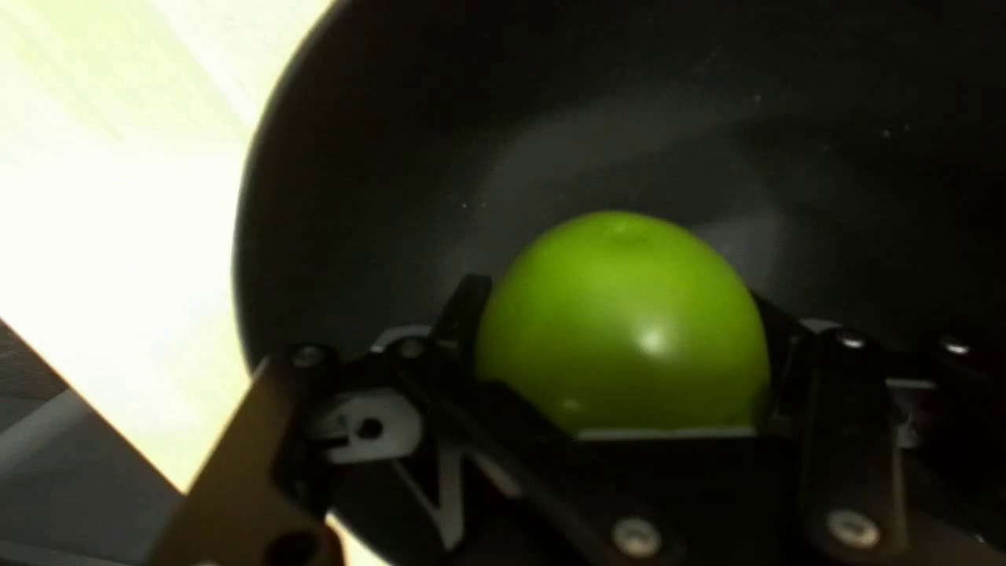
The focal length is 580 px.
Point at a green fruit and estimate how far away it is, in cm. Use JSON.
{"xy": [619, 339], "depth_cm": 11.0}
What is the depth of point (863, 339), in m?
0.112
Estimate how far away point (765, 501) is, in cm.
8.0
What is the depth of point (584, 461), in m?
0.078
